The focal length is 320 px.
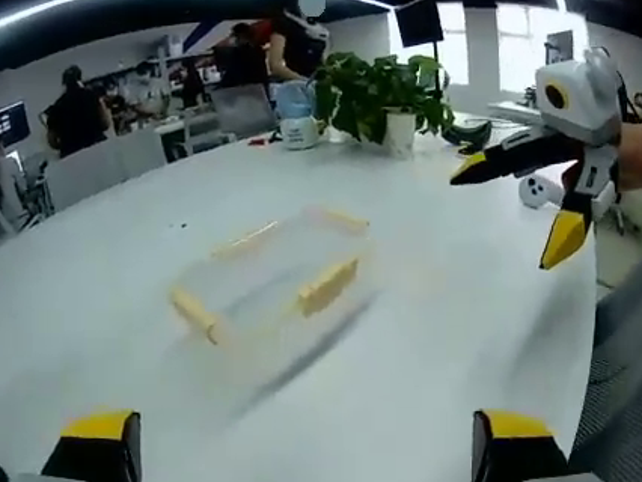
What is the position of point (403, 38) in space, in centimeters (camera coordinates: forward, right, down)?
(212.2, 65.0, -163.3)

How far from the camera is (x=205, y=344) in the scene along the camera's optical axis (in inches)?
10.74

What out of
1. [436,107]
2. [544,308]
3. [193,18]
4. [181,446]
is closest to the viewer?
[181,446]

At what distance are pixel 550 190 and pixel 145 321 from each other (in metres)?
0.661

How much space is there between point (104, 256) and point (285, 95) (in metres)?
0.685

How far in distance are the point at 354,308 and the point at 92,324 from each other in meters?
0.309

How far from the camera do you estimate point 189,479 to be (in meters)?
0.156

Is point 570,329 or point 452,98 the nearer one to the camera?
point 570,329

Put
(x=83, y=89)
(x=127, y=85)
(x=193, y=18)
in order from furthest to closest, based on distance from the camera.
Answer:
(x=193, y=18), (x=127, y=85), (x=83, y=89)

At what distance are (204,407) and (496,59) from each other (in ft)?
19.409

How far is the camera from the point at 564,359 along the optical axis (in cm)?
21.1

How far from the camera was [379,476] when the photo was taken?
15.8 centimetres

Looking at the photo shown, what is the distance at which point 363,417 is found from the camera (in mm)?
199

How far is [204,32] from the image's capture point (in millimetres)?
4544

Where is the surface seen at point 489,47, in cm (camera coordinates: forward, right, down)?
(410.9, 280.7, -333.3)

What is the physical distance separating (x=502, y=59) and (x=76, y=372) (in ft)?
19.597

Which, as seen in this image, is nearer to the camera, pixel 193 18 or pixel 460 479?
pixel 460 479

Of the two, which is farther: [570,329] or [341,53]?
[341,53]

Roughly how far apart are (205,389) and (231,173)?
0.627 meters

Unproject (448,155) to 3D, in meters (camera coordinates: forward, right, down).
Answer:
(0.792, 0.340, -0.233)

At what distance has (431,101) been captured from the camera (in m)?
0.728

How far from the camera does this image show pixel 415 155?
790 millimetres

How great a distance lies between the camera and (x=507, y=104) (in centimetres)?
365.7
